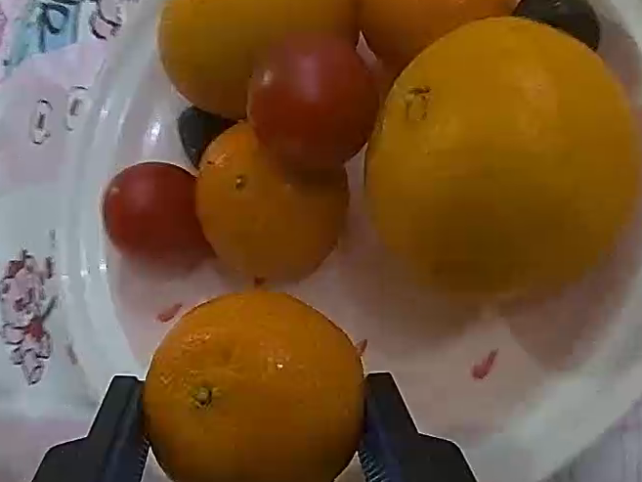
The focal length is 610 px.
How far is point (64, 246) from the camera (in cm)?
19.6
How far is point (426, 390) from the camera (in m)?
0.143
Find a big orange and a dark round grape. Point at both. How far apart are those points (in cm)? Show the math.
Big orange: pixel (256, 380), depth ≈ 10.2 cm
Dark round grape: pixel (566, 10), depth ≈ 12.0 cm
Offset across the image ≈ 10.6 cm
Depth offset = 12.0 − 10.2 = 1.8 cm
Distance = √(offset across the image² + depth offset²) = √(10.6² + 1.8²) = 10.8 cm
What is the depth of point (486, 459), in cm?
11.4
